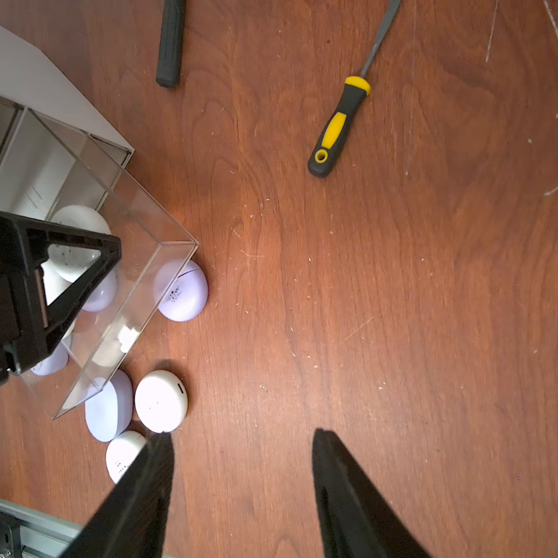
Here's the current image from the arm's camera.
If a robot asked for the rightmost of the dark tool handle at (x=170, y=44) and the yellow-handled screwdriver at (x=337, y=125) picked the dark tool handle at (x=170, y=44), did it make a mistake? Yes.
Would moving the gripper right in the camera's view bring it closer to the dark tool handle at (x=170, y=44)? No.
